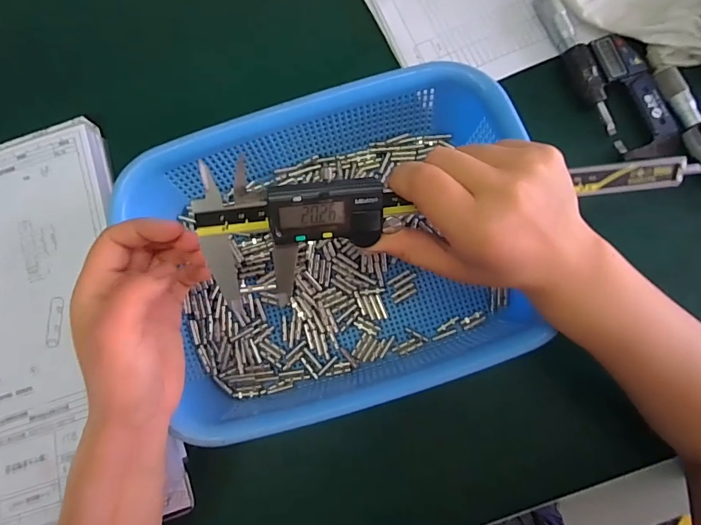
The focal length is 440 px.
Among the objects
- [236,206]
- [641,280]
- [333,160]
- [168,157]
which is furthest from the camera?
[333,160]

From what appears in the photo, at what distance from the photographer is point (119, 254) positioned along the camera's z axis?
249 millimetres

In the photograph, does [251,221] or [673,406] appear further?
[673,406]

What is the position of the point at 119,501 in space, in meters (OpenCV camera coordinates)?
(-0.132, 0.136, 0.249)

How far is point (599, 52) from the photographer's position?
0.356m

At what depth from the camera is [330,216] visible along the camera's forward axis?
0.747ft

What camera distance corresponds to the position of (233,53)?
68.2 cm

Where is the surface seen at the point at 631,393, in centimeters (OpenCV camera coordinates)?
(17.9, 8.3, 27.9)

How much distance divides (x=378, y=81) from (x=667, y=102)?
238mm

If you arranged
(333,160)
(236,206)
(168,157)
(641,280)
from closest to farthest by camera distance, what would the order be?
(236,206), (641,280), (168,157), (333,160)

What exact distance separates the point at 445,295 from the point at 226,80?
0.547m

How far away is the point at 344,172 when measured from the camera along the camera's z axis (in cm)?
36.4

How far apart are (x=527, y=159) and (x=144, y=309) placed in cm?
21.0

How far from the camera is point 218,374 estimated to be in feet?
1.112

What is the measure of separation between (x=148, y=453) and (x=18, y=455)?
0.154 metres

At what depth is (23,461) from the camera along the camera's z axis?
0.325 metres

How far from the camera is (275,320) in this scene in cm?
34.7

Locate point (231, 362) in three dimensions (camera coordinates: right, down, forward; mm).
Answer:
(-92, 78, 341)

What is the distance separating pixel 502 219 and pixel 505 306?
0.154 metres

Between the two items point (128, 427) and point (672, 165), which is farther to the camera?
point (672, 165)

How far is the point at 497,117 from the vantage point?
0.993 feet

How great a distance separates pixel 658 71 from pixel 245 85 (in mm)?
564

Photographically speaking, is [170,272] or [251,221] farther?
[170,272]
